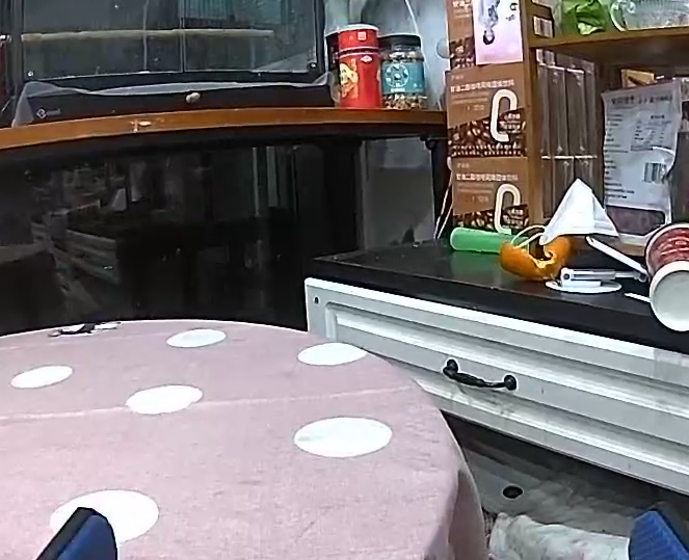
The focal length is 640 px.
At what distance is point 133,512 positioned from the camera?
36.3 cm

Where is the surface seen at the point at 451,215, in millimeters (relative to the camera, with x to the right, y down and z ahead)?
(209, -128, 1245)

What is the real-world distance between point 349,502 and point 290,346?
0.350 meters

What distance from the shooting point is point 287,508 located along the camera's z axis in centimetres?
36.5

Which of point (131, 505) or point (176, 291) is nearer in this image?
point (131, 505)

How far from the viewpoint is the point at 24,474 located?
1.353 feet

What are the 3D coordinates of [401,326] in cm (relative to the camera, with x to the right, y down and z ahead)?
(8.0, 6.5, 88.9)

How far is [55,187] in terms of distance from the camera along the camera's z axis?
2.250 meters

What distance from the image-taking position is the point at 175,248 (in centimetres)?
167.4

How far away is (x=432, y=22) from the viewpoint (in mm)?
1304

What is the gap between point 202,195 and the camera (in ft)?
6.616

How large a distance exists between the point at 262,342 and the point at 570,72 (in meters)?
0.666

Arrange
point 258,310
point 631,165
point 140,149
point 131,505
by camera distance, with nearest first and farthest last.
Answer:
1. point 131,505
2. point 631,165
3. point 140,149
4. point 258,310

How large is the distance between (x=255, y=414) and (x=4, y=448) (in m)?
0.215

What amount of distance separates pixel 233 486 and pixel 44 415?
244mm

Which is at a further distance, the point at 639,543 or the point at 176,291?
the point at 176,291

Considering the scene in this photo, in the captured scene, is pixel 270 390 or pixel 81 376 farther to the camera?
pixel 81 376

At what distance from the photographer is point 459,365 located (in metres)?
0.810

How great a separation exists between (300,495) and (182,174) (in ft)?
6.079

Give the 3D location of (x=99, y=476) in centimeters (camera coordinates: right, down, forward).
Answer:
(-17.4, 13.4, 41.1)

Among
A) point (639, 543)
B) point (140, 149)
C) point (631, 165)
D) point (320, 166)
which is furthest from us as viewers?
point (320, 166)

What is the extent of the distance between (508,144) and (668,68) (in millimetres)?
300

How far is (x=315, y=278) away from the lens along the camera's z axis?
1.066m
